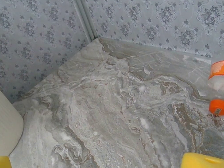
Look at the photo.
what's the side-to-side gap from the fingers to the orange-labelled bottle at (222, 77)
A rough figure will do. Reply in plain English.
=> The sideways correction needed to align the end effector with the orange-labelled bottle at (222, 77) is 25 centimeters right.
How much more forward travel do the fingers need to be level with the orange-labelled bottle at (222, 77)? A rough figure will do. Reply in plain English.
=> Along where the gripper points, the separation between its tips and the orange-labelled bottle at (222, 77) is 25 centimeters.
